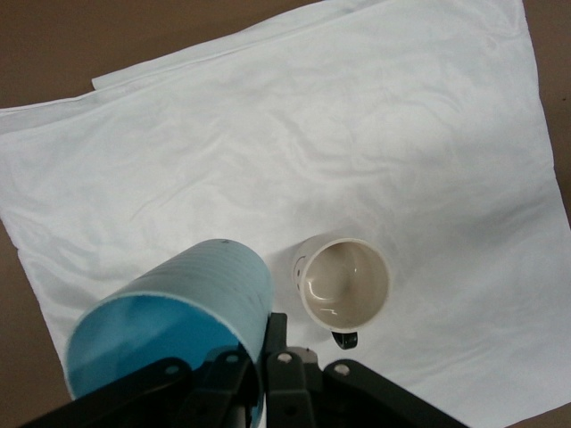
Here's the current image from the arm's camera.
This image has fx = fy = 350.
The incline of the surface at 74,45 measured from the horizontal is 0°.
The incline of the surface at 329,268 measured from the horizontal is 1°.
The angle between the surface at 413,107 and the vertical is 89°.
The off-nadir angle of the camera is 9°.
